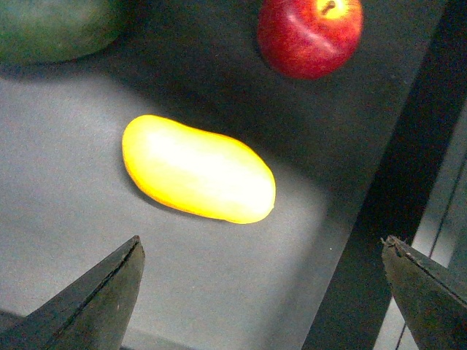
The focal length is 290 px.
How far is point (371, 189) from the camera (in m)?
0.28
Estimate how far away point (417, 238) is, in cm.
22.0
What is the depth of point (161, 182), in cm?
19.4
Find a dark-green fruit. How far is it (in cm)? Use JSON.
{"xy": [51, 25], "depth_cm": 17.2}
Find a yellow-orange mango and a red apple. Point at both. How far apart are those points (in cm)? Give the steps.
Yellow-orange mango: at (198, 170), depth ≈ 19.4 cm
Red apple: at (310, 33), depth ≈ 20.8 cm
Gap in the image plane ≈ 12.7 cm
Depth gap = 20.8 - 19.4 = 1.4 cm
Straight-line distance = √(gap in the image plane² + depth gap²) = √(12.7² + 1.4²) = 12.8 cm
